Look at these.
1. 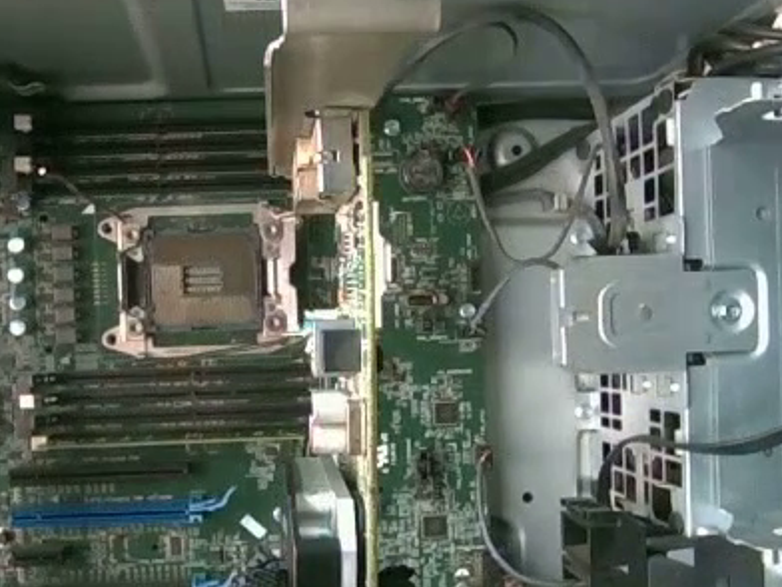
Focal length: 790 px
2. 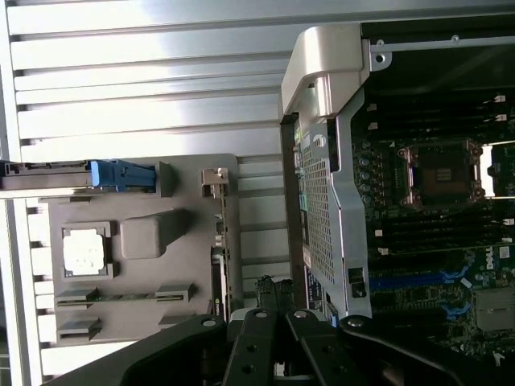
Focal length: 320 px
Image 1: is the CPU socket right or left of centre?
Left
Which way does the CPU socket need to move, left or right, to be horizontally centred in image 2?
Left
